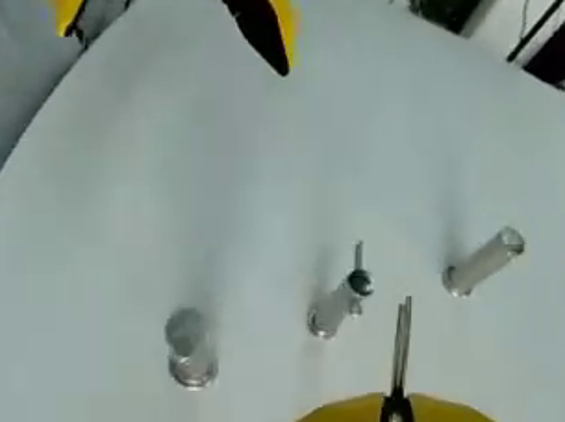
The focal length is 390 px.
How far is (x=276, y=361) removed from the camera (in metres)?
0.20

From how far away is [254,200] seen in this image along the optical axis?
0.841 feet

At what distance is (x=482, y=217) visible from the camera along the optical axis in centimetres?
29.8

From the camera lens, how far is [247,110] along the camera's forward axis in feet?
0.98

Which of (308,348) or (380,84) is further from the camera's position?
(380,84)

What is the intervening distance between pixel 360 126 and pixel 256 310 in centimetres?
18.1

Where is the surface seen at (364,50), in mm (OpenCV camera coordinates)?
(80, -171, 388)

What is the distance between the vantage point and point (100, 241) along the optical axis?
0.22 metres

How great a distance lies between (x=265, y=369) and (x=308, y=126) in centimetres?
18.6

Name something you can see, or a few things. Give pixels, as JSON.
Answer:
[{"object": "cotter pin", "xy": [402, 335]}]

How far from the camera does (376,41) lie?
0.41 m

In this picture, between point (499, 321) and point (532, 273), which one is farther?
point (532, 273)

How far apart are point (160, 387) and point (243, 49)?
0.937 ft

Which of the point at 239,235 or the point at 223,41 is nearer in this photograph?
the point at 239,235

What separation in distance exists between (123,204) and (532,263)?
0.32 metres

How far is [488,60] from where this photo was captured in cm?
47.3

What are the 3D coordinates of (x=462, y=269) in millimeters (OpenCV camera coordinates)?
(120, 40, 243)

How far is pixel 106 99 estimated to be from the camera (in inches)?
10.80
